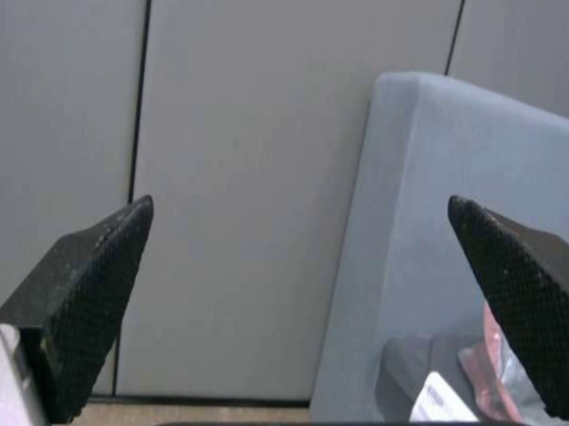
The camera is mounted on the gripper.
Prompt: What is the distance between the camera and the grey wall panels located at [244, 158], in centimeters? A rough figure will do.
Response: About 60 cm.

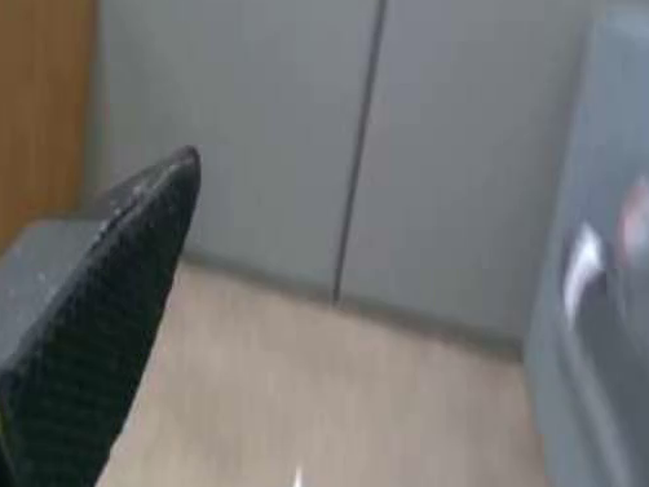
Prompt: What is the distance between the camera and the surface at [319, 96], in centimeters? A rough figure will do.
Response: About 131 cm.

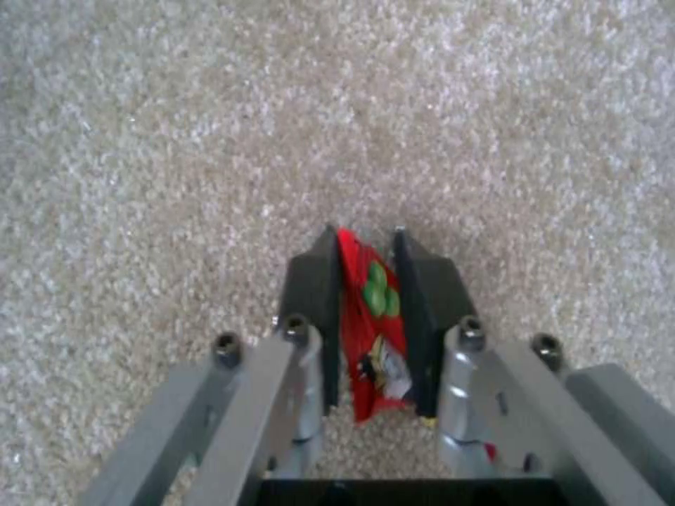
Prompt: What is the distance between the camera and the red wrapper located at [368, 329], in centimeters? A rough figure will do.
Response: About 10 cm.

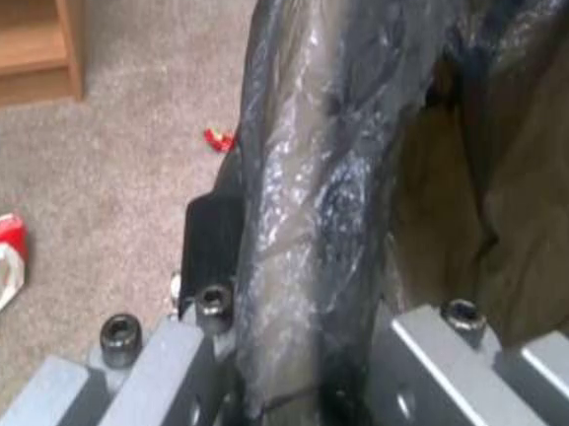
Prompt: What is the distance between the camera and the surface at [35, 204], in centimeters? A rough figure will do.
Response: About 66 cm.

